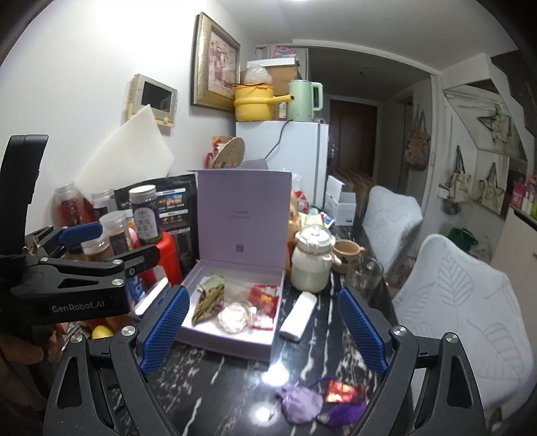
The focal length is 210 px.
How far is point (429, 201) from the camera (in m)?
1.449
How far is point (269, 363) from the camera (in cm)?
31.7
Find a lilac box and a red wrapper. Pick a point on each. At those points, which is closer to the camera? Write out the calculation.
Lilac box: at (243, 206), depth ≈ 46.5 cm
Red wrapper: at (338, 392), depth ≈ 24.2 cm
Compare the depths: 24.2 < 46.5
Answer: red wrapper
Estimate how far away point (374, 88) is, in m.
2.139
